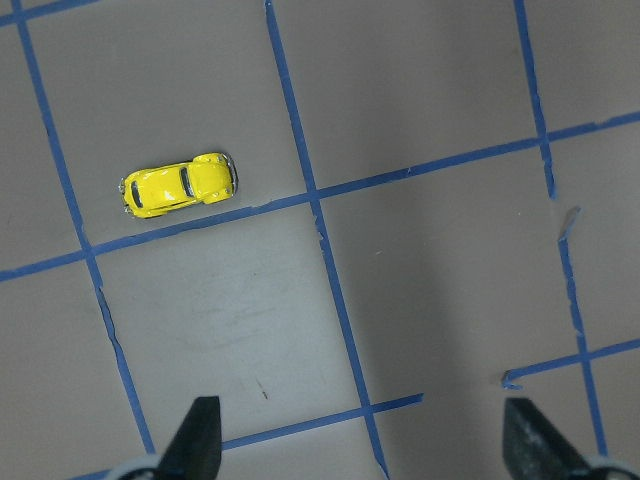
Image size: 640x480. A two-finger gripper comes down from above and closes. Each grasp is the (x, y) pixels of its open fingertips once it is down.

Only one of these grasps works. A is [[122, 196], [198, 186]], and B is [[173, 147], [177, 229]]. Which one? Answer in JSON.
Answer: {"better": "B", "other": "finger_hits_object"}

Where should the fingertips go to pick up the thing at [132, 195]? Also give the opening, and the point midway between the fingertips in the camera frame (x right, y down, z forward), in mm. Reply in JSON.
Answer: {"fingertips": [[167, 156], [184, 218]], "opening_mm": 63, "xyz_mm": [-147, -54, 464]}

